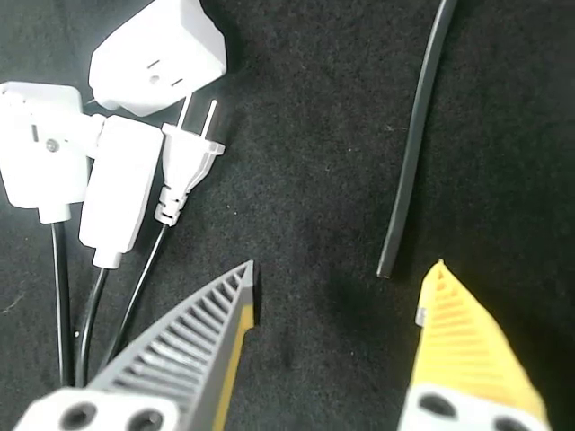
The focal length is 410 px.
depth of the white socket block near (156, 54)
0.153 meters

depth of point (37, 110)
0.160 meters

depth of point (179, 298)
0.169 meters

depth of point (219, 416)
0.087 meters

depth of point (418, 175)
0.137 meters

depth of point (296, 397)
0.145 meters

